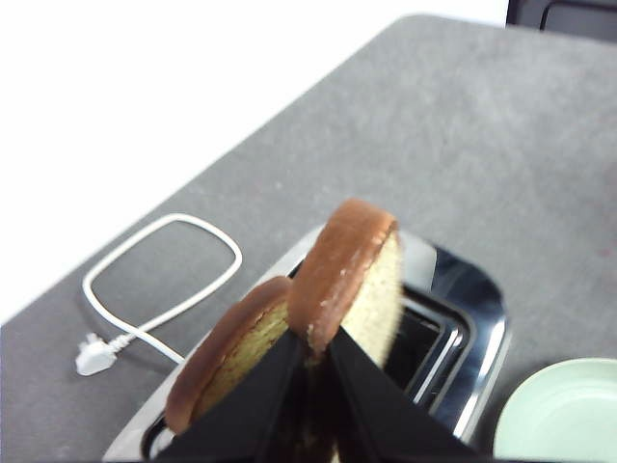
[request] Can you tell me which is farther away, the slice at (349, 275) or the spot at pixel (432, 204)?
[A] the spot at pixel (432, 204) [B] the slice at (349, 275)
[reply] A
[request] Tell me how far it is between the spot at pixel (114, 161) and the slice at (349, 275).
[A] 1182 millimeters [B] 550 millimeters
[reply] B
[request] Is it the case that the spot at pixel (292, 375) is closer to the camera than the spot at pixel (179, 129)?
[A] No [B] Yes
[reply] B
[request] Which one is less deep in the scene, the spot at pixel (114, 161) or the spot at pixel (159, 321)?
[A] the spot at pixel (114, 161) [B] the spot at pixel (159, 321)
[reply] B
[request] In this image, which is closer: the spot at pixel (598, 280) or the spot at pixel (597, 176)?
[A] the spot at pixel (598, 280) [B] the spot at pixel (597, 176)
[reply] A
[request] Distance, the spot at pixel (292, 375) to the spot at pixel (179, 129)?
[A] 248 millimeters [B] 609 millimeters [C] 158 millimeters [D] 388 millimeters
[reply] B
[request] Distance from the spot at pixel (432, 204) to the spot at pixel (159, 321)?
[A] 699 millimeters [B] 371 millimeters
[reply] B
[request] Calculate the distance from the spot at pixel (597, 176) to the spot at pixel (598, 280).
[A] 20 millimeters [B] 42 millimeters [C] 174 millimeters [D] 85 millimeters
[reply] C
